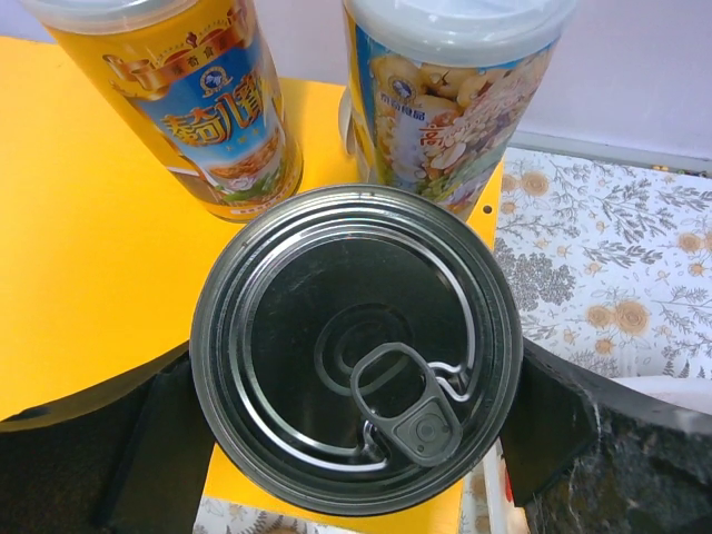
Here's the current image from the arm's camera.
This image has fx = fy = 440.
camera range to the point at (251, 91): 6.4 inches
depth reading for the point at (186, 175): 8.0 inches
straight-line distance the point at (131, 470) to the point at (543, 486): 3.3 inches
